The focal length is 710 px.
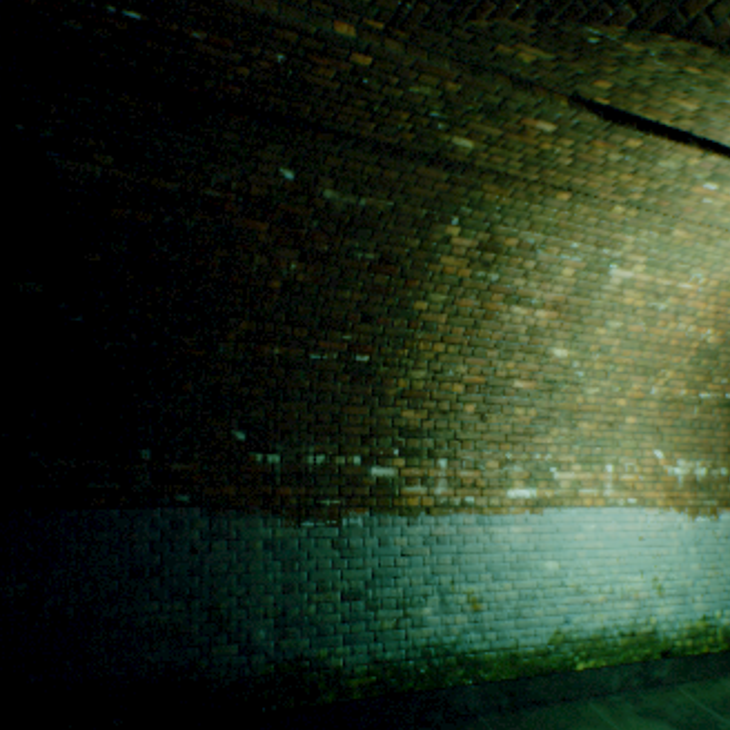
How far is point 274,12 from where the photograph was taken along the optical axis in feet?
13.2

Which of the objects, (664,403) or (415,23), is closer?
(415,23)

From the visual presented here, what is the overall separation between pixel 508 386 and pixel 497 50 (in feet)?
11.7

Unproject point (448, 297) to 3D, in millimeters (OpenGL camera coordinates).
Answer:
(765, 577, -6630)

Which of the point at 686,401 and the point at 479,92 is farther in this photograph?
the point at 686,401

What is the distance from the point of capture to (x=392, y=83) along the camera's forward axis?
15.0ft

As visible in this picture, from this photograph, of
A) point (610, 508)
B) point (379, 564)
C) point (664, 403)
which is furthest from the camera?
point (664, 403)

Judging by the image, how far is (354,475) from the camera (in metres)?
6.41

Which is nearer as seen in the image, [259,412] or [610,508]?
[259,412]

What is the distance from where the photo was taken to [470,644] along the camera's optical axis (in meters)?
6.52

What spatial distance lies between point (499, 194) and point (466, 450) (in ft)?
8.04

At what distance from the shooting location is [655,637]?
7.57 meters

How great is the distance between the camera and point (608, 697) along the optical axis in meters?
6.78

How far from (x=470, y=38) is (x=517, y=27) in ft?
0.98

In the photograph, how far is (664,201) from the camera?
6.20 m

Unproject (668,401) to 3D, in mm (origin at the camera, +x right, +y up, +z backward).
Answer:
(3510, -477, -8276)

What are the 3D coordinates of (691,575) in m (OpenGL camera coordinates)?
(3.76, -2.46, -8.05)

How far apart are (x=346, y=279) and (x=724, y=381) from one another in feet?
17.0

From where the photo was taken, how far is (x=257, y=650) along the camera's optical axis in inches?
221

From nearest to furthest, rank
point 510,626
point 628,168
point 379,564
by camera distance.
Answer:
point 628,168
point 379,564
point 510,626

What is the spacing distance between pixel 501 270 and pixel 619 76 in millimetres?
2228

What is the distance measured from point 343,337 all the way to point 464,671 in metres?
3.29

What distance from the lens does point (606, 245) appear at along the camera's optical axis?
683cm
